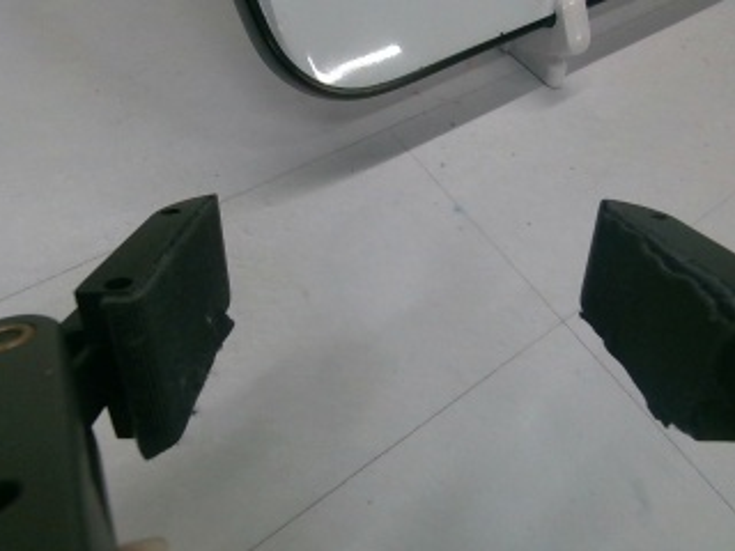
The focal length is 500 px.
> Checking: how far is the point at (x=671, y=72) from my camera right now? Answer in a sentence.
Relative to the camera, the point at (x=671, y=72) sits at a depth of 21.9 cm.
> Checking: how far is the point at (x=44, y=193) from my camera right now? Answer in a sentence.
Relative to the camera, the point at (x=44, y=193) sits at a depth of 16.0 cm.
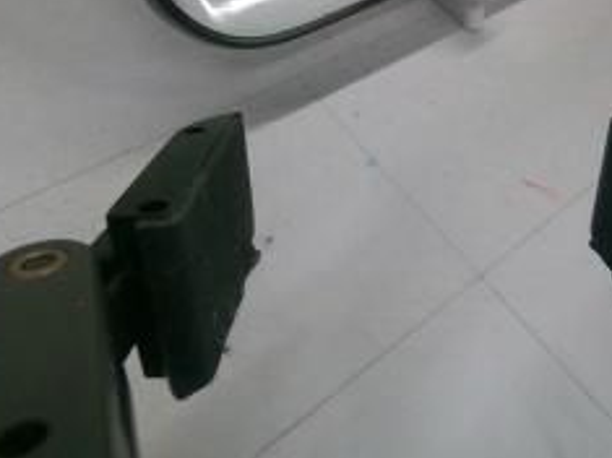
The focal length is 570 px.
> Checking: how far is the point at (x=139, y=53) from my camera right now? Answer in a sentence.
Relative to the camera, the point at (x=139, y=53) sits at a depth of 19.8 cm.
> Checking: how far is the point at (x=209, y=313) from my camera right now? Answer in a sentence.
Relative to the camera, the point at (x=209, y=313) sits at a depth of 8.8 cm.
